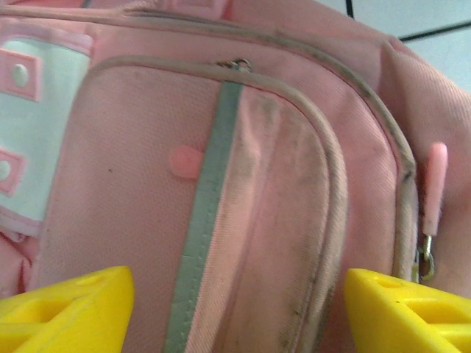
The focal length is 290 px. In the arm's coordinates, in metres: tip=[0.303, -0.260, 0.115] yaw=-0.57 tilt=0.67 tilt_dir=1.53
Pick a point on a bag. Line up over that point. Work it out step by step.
Bag: pixel (229, 150)
Where the gripper would land: (253, 274)
Gap right in the image ≈ -0.007 m
Gap up in the image ≈ 0.046 m
Image right, in the arm's axes = (cos(yaw), sin(yaw)) = (cos(-0.57), sin(-0.57)) = (0.842, -0.540)
Image up, in the arm's axes = (-sin(yaw), cos(yaw)) = (0.540, 0.842)
Move = gap right * image right + gap up * image up = -0.007 * (0.842, -0.540) + 0.046 * (0.540, 0.842) = (0.019, 0.043) m
New position = tip + move = (0.303, -0.260) + (0.019, 0.043) = (0.322, -0.217) m
Distance to move = sqrt(0.019^2 + 0.043^2) = 0.047 m
Lined up before moving (within 0.02 m)? 0.047 >= 0.02, so no
